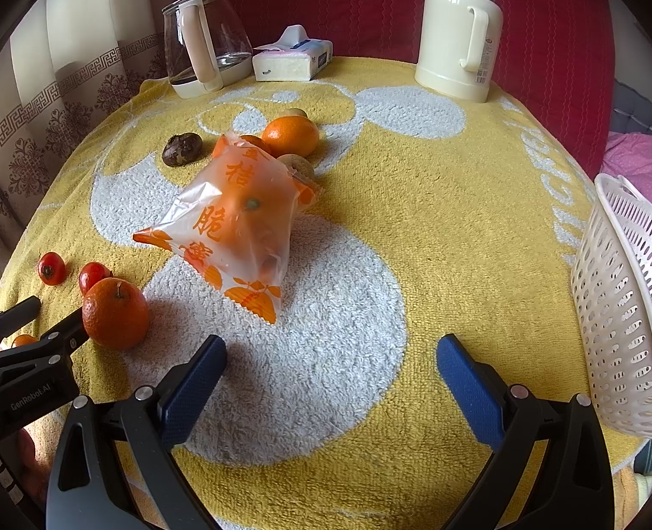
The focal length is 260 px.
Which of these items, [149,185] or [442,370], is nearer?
[442,370]

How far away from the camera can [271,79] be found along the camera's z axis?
0.318 metres

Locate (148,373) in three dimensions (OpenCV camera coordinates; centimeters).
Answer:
(-9.0, 5.5, 10.3)

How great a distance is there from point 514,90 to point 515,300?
92.0 centimetres

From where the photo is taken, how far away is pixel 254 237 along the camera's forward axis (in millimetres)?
110

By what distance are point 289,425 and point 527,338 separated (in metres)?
0.128

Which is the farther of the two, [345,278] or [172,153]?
[172,153]

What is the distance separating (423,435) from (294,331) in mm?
76

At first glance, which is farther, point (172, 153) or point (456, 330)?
point (172, 153)

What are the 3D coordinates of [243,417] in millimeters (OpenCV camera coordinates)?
(-35, 64, 94)

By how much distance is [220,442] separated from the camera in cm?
8.7

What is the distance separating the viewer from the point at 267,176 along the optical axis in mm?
115

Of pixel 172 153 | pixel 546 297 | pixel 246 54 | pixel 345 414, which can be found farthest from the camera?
pixel 246 54

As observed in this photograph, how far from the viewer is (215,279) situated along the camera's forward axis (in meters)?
0.112

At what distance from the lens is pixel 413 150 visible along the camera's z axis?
0.650 ft

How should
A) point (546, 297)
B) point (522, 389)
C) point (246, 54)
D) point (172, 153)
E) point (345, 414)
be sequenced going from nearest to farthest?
point (522, 389)
point (345, 414)
point (546, 297)
point (172, 153)
point (246, 54)

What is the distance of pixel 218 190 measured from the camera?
0.337 feet

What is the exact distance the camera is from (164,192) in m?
0.183

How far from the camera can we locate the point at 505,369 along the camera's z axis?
10.0 cm

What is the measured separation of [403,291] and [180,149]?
0.698ft

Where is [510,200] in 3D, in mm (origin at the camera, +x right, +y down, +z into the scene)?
(146, -51, 166)

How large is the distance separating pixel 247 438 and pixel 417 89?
1.330 ft

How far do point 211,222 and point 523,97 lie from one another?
3.358ft
